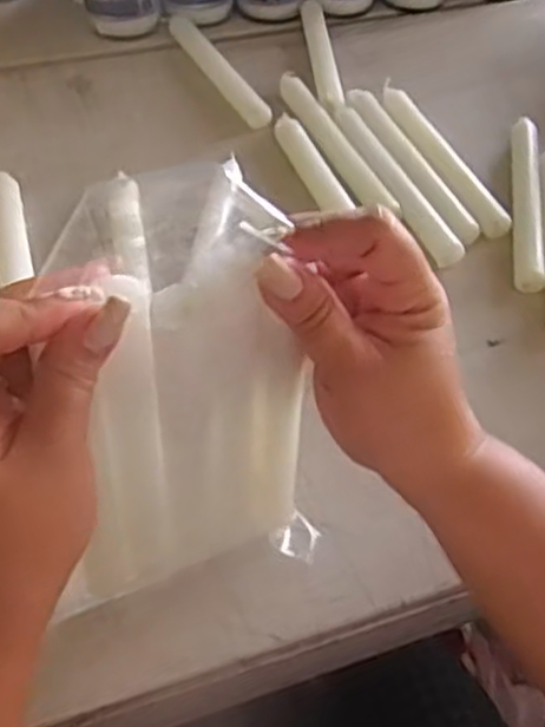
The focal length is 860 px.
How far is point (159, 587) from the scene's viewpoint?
45.7 cm

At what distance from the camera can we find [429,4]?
888 millimetres

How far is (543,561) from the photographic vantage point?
0.340 m

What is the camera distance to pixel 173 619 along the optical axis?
1.484 ft

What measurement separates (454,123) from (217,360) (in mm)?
469

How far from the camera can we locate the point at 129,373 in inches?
12.98

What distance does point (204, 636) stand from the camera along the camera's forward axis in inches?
17.68

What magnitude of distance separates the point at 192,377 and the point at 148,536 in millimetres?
110

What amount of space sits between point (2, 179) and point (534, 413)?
0.429 metres

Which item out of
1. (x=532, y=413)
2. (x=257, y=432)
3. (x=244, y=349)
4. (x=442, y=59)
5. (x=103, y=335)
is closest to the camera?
(x=103, y=335)

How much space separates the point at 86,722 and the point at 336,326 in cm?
24.9

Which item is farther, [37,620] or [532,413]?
[532,413]

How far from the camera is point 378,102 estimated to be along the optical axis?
2.405ft

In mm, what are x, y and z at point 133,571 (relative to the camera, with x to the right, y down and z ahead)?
(-68, 102, 436)

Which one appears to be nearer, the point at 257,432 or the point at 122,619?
the point at 257,432

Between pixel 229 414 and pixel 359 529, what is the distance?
148 mm

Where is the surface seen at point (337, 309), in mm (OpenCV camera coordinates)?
(24, -20, 311)

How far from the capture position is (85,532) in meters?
0.300

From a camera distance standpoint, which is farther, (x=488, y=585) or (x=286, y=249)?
(x=488, y=585)

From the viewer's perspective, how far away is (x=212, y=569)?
1.509ft

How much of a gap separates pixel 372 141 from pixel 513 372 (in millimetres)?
246

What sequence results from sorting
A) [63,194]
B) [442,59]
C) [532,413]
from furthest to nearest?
[442,59]
[63,194]
[532,413]

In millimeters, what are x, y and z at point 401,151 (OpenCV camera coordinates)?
(105, -171, 682)
